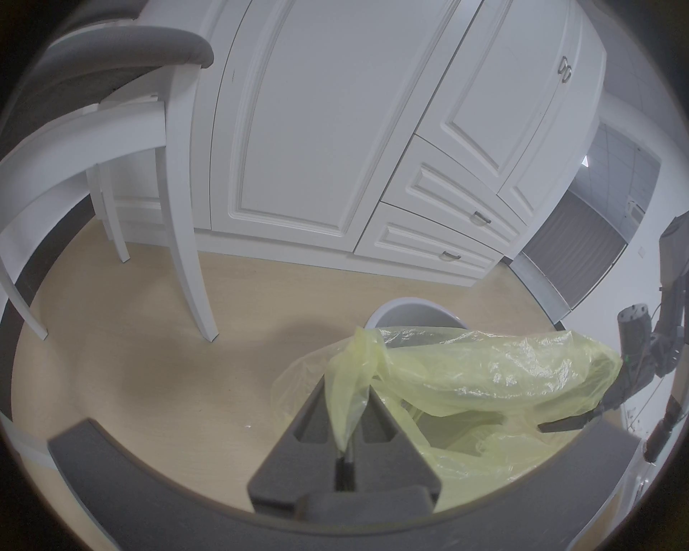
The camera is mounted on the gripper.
Is the spot at (211, 414) at a shallower depth than the spot at (255, 306)?
Answer: yes
Say how far the spot at (211, 414) is from the spot at (455, 307). (in cm)
Answer: 87.1 cm
Taking 40 cm as the threshold, is the spot at (435, 235) beyond it from the camera?
Answer: yes
Give me the range from the camera to the spot at (330, 284). (in cm)
Answer: 55.9 cm
Along the viewing direction, how far away is the spot at (473, 163)? (in cm)
Answer: 40.3 cm
What is the depth value of the spot at (219, 197)? (in cm)
Answer: 35.8 cm
The spot at (455, 307) — depth? (in cm)
Answer: 72.6 cm
